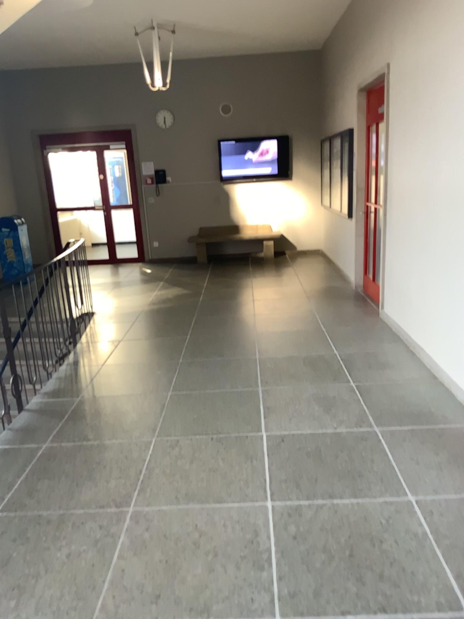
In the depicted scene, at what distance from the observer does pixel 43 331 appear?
4.83 metres

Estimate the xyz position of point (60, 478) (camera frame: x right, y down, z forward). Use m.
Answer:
(-0.96, 0.95, 2.84)

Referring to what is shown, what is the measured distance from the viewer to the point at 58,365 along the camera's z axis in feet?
14.4

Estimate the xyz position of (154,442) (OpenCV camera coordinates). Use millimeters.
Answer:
(-482, 830, 3150)

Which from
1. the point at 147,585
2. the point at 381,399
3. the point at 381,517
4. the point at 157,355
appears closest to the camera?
the point at 147,585

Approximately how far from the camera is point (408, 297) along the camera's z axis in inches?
175

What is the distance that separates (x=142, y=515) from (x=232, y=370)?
1.86m

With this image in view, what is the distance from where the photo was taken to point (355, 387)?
3.77 meters

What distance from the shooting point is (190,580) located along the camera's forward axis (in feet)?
6.82

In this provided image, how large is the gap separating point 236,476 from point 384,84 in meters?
3.90

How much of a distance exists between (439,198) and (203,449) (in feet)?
7.94

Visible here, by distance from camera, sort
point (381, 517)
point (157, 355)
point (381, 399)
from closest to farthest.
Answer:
point (381, 517), point (381, 399), point (157, 355)

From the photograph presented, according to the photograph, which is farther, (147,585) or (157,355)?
(157,355)

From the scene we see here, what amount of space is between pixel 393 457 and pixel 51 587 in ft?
6.02

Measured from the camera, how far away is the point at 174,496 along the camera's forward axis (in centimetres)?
263

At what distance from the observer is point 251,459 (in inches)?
115

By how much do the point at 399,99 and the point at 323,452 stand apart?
10.4 ft

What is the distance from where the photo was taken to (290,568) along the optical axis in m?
2.12

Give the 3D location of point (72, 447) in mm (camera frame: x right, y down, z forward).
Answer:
(-992, 863, 3160)

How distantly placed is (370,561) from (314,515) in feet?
1.16

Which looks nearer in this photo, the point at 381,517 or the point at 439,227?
the point at 381,517

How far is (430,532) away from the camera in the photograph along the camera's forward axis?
2.26 m
